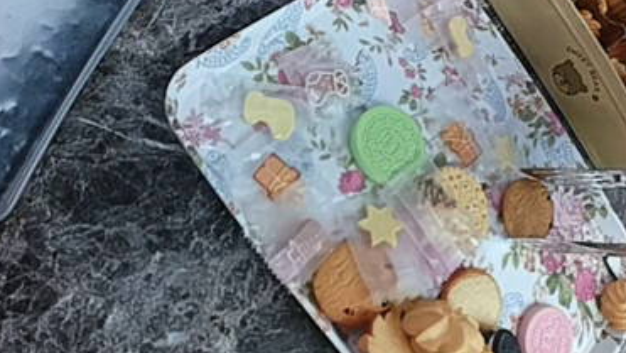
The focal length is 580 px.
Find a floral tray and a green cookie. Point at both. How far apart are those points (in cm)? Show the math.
Floral tray: pixel (399, 61), depth ≈ 33.3 cm
Green cookie: pixel (387, 137), depth ≈ 30.5 cm
Offset across the image ≈ 4.6 cm
Depth offset = 33.3 − 30.5 = 2.8 cm
Distance = √(offset across the image² + depth offset²) = √(4.6² + 2.8²) = 5.4 cm
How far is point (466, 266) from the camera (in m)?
0.317
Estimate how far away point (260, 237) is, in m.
0.265
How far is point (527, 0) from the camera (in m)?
0.365
